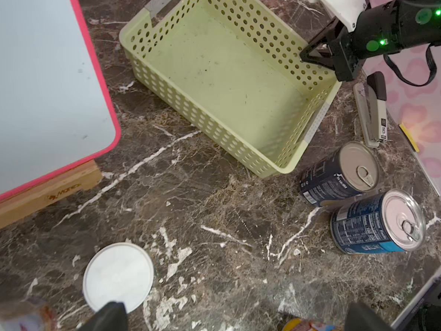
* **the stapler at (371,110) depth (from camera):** 53.0 cm.
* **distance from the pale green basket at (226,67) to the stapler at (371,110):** 32.9 cm.
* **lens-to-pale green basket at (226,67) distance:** 47.4 cm.
